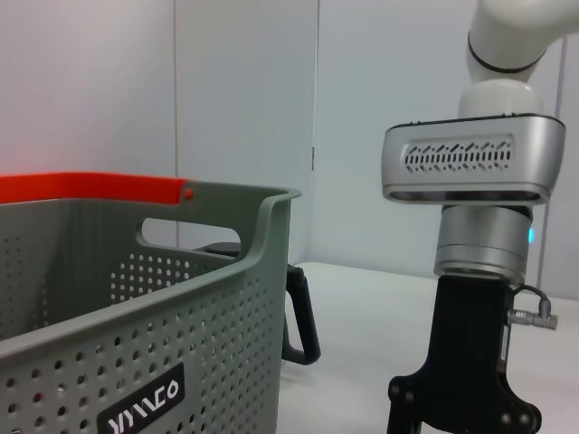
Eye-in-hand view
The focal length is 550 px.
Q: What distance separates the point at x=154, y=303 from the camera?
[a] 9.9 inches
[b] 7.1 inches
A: [a]
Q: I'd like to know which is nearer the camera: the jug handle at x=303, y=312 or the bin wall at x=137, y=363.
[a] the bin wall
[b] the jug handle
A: [a]
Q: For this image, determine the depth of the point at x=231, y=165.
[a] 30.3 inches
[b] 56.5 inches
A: [a]
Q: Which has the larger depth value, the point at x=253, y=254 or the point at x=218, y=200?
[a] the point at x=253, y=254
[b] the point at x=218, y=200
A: [b]
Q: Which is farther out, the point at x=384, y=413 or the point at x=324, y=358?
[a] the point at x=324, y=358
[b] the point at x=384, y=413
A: [a]
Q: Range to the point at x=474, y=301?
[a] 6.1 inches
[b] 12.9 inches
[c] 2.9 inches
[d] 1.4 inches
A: [b]
